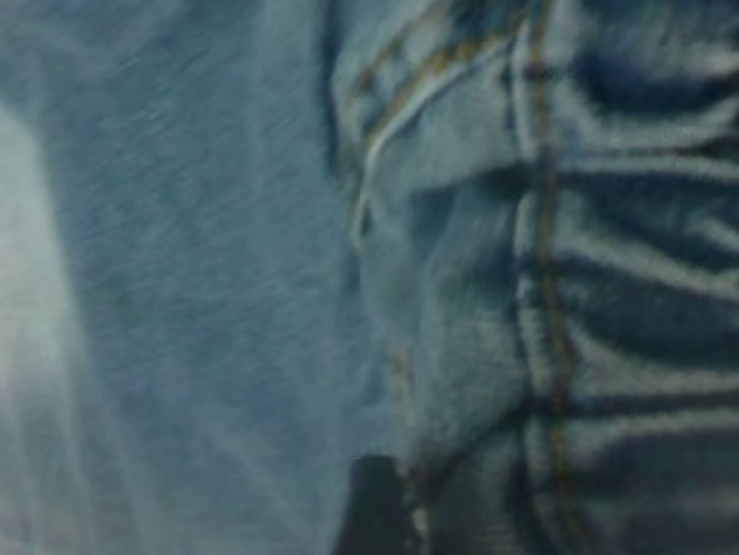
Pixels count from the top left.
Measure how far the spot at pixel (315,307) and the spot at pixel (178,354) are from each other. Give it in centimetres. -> roughly 5.1 centimetres
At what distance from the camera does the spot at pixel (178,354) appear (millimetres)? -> roughly 241 millimetres
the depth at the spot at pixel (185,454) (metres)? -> roughly 0.249 metres
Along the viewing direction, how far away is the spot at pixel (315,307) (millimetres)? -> roughly 204 millimetres
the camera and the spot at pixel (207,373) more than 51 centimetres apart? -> nope
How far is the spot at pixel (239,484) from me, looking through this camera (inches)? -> roughly 9.3 inches
